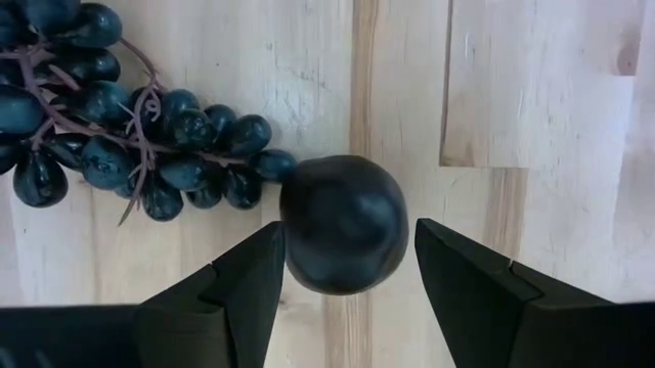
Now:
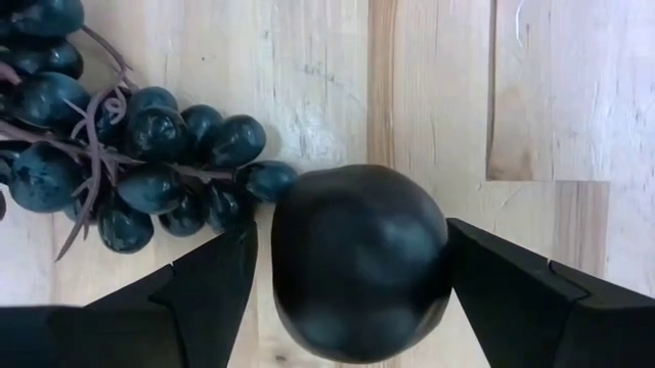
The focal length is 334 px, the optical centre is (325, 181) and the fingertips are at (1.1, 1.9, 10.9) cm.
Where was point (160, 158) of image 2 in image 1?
[191, 149]
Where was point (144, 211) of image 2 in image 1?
[180, 189]
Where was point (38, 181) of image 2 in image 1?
[106, 167]
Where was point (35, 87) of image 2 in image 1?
[93, 93]
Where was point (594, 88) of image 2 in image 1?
[520, 97]
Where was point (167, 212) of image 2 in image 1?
[196, 189]
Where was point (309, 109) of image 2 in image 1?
[304, 108]
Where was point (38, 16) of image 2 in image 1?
[87, 33]
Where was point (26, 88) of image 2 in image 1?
[86, 94]
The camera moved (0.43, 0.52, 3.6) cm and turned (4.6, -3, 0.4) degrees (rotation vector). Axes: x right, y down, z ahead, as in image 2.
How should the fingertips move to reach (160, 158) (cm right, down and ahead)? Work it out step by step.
Match in image 1: (191, 149)
Lens distortion: small
Without the rotation = (191, 149) rotated by (-4.6, 3, -0.4) degrees = (211, 177)
Shift in x = 211 - 160 = 51 px
Pixels from centre = 211 - 325 = -114 px
Depth = (focal length * move right - pixels from centre * move ahead) / shift = (334 * 0.43 - (-114) * 3.6) / 51 = (143.62 - (-410.4)) / 51 = 554.02 / 51 = 10.9 cm
Right of the camera = (x - centre x) * depth / focal length = (160 - 325) * 10.9 / 334 = -5.4 cm
Down from the camera = (y - centre y) * depth / focal length = (158 - 181) * 10.9 / 334 = -0.8 cm
From the fingertips = (right, down, depth) - fingertips = (-5.4, -0.8, 10.9) - (1.1, 1.9, 10.9) = (-6.5, -2.7, 0.0) cm
Between the fingers? no
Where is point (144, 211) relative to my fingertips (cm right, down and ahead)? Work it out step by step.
Match in image 1: (180, 189)
Lens distortion: small
Without the rotation = (180, 189) rotated by (-4.6, 3, -0.4) degrees = (200, 216)
Shift in x = 200 - 144 = 56 px
Pixels from centre = 200 - 325 = -125 px
Depth = (focal length * move right - pixels from centre * move ahead) / shift = (334 * 0.43 - (-125) * 3.6) / 56 = (143.62 - (-450)) / 56 = 593.62 / 56 = 10.6 cm
Right of the camera = (x - centre x) * depth / focal length = (144 - 325) * 10.6 / 334 = -5.7 cm
Down from the camera = (y - centre y) * depth / focal length = (211 - 181) * 10.6 / 334 = 1.0 cm
From the fingertips = (right, down, depth) - fingertips = (-5.7, 1.0, 10.6) - (1.1, 1.9, 10.9) = (-6.8, -0.9, -0.3) cm
Between the fingers? no
